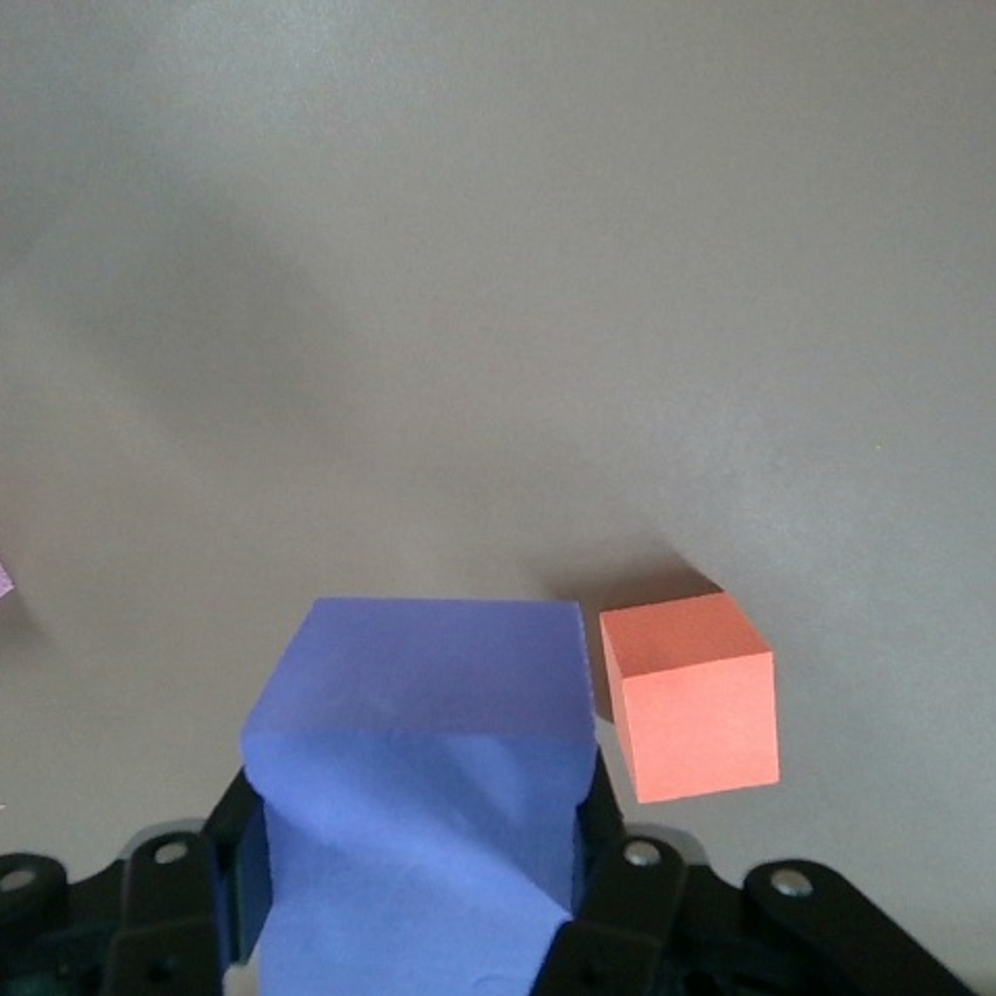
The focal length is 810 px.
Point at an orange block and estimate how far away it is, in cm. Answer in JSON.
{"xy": [689, 669], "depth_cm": 31.7}
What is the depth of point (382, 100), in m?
0.311
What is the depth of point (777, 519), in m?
0.363
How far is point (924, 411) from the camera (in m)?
0.350
